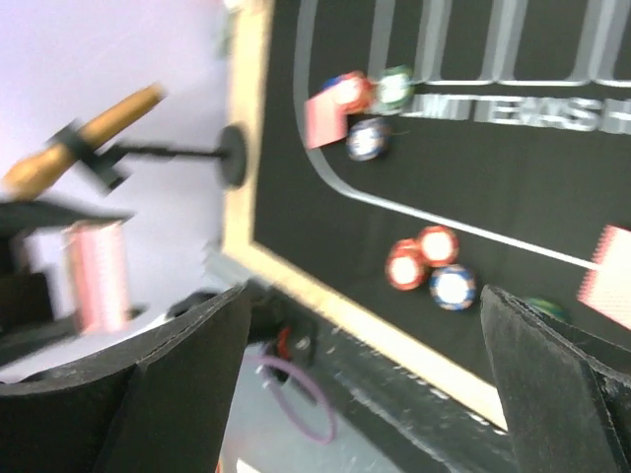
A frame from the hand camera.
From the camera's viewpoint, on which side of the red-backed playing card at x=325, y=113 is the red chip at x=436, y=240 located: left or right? right
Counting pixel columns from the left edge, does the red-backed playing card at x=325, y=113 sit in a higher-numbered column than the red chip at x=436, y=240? no
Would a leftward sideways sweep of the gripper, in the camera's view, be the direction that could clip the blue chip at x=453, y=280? no
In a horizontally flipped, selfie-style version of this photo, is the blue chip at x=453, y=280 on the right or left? left
